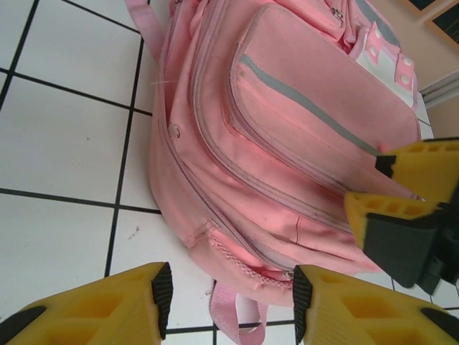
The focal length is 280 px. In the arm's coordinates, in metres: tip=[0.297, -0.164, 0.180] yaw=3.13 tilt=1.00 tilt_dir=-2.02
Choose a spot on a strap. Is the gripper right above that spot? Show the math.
Strap: at (145, 19)
Going straight down, the gripper lands at: (114, 287)
Gap right in the image ≈ -0.012 m (measured in the arm's xy plane; from this camera angle, the point appears right of the landing spot)
Gap up in the image ≈ 0.288 m
Image right, in the arm's axes = (cos(yaw), sin(yaw)) = (cos(3.13), sin(3.13)) = (-1.000, 0.012)
Image up, in the arm's axes = (-sin(yaw), cos(yaw)) = (-0.012, -1.000)
Move = gap right × image right + gap up × image up = -0.012 × (-1.000, 0.012) + 0.288 × (-0.012, -1.000) = (0.009, -0.288) m
New position = tip + move = (0.297, -0.164) + (0.009, -0.288) = (0.306, -0.452) m
Distance to move = √(0.009² + (-0.288)²) = 0.288 m
Lined up (within 0.02 m)? 0.288 ≥ 0.02, so no
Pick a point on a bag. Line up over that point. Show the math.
Bag: at (282, 96)
Going straight down, the gripper lands at: (114, 287)
Gap right in the image ≈ 0.088 m
Gap up in the image ≈ 0.149 m
Image right, in the arm's axes = (cos(yaw), sin(yaw)) = (cos(3.13), sin(3.13)) = (-1.000, 0.012)
Image up, in the arm's axes = (-sin(yaw), cos(yaw)) = (-0.012, -1.000)
Move = gap right × image right + gap up × image up = 0.088 × (-1.000, 0.012) + 0.149 × (-0.012, -1.000) = (-0.090, -0.148) m
New position = tip + move = (0.297, -0.164) + (-0.090, -0.148) = (0.207, -0.312) m
Distance to move = √((-0.090)² + (-0.148)²) = 0.173 m
Lined up before the move (within 0.02 m)? 0.173 ≥ 0.02, so no
